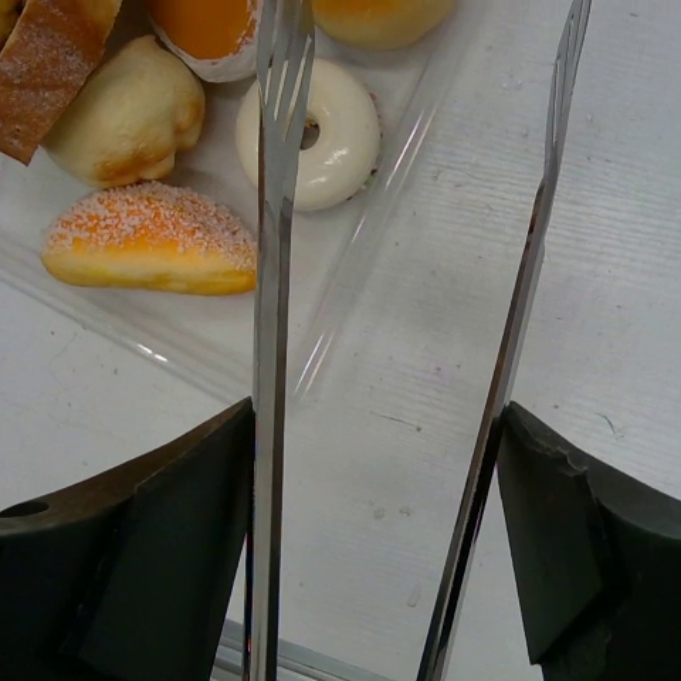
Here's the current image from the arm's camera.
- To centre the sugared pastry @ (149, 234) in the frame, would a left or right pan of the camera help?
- Left
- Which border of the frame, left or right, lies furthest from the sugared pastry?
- Right
